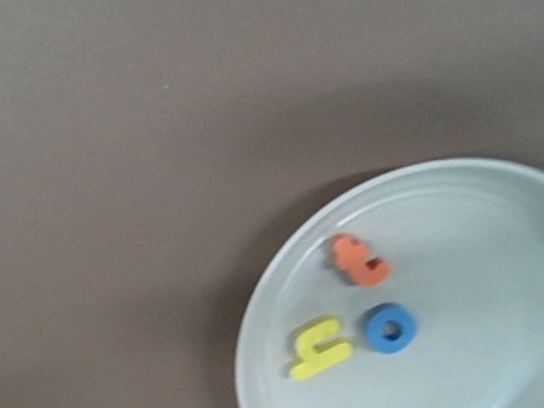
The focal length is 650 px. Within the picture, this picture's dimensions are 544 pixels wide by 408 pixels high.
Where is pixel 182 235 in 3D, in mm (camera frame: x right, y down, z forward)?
(-44, 15, 314)

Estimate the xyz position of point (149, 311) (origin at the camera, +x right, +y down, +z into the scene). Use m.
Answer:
(-0.062, 0.054, 0.321)

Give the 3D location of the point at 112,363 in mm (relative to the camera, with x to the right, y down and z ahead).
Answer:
(-83, 82, 325)

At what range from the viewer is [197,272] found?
1.048ft

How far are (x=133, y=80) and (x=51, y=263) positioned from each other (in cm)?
9.7

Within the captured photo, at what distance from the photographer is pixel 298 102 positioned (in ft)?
1.008

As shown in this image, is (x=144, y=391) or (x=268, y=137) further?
(x=144, y=391)

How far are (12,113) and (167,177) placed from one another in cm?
7.6

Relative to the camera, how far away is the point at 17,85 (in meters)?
0.289

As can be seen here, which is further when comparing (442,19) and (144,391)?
(144,391)

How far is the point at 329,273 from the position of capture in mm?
322

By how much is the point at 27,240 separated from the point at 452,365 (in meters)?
0.226

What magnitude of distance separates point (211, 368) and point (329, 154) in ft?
0.406

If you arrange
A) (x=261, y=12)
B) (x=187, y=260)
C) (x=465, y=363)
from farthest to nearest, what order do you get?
(x=465, y=363)
(x=187, y=260)
(x=261, y=12)

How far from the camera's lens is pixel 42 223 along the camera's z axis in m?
0.304

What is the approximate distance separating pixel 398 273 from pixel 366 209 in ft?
0.134

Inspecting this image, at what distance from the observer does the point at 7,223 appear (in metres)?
0.302

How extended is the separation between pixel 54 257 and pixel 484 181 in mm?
205

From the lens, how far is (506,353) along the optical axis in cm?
34.8

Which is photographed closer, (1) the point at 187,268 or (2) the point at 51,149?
(2) the point at 51,149

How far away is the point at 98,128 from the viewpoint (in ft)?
0.979

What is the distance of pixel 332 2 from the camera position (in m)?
0.300

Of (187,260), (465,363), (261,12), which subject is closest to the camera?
(261,12)
